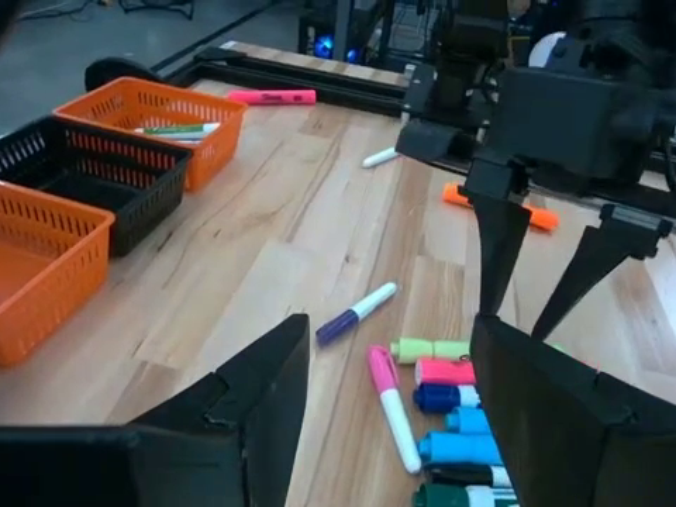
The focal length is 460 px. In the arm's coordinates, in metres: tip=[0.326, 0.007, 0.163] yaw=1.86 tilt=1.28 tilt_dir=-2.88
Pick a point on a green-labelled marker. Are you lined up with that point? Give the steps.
Green-labelled marker: at (413, 349)
Going straight down, the gripper lands: below the image
Error right in the image ≈ 0.044 m
Error up in the image ≈ 0.142 m
Image right, in the arm's axes = (cos(yaw), sin(yaw)) = (cos(1.86), sin(1.86)) = (-0.285, 0.958)
Image up, in the arm's axes = (-sin(yaw), cos(yaw)) = (-0.958, -0.285)
Move = error right × image right + error up × image up = 0.044 × (-0.285, 0.958) + 0.142 × (-0.958, -0.285) = (-0.149, 0.002) m
Goal = tip + move = (0.326, 0.007) + (-0.149, 0.002) = (0.177, 0.009) m
Length of the move = √((-0.149)² + 0.002²) = 0.149 m
Lined up (within 0.02 m)? 0.149 ≥ 0.02, so no
